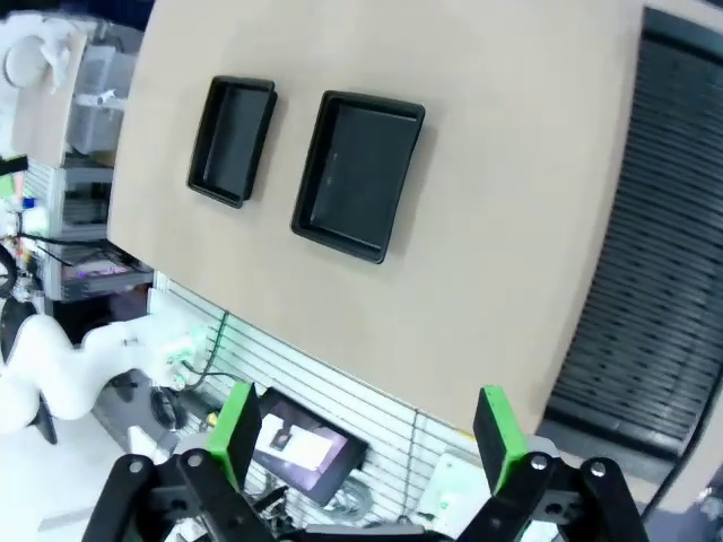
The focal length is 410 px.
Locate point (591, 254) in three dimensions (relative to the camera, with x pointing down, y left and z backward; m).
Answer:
(-0.028, -0.242, -0.378)

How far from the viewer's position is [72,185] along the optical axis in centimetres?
193.5

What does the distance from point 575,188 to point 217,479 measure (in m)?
0.42

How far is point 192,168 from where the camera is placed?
60.7 cm

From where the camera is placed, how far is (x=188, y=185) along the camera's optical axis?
0.61m

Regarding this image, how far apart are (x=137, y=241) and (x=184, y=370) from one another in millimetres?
326

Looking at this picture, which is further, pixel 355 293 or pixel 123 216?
pixel 123 216

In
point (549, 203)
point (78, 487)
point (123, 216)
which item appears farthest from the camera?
point (78, 487)

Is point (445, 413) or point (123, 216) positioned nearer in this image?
point (445, 413)

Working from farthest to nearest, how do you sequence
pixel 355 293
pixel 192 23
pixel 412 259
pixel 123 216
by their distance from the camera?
pixel 123 216
pixel 192 23
pixel 355 293
pixel 412 259

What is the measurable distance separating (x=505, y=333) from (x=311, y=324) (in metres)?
0.27

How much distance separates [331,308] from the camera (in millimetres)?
543

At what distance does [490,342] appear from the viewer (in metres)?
0.44

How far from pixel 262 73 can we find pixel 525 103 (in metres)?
0.39

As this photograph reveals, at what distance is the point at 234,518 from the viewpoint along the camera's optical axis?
0.07 metres

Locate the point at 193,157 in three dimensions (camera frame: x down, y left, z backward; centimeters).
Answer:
(-20.2, 27.3, -60.1)

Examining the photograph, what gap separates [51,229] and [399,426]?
5.524ft

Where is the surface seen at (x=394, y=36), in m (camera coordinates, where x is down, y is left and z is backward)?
(-0.309, -0.043, -0.446)

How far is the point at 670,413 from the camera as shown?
0.33 metres

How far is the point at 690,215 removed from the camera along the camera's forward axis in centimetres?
30.1

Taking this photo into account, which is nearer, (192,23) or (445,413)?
(445,413)

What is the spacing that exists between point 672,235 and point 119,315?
2978 millimetres

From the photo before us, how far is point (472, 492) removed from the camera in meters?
0.59
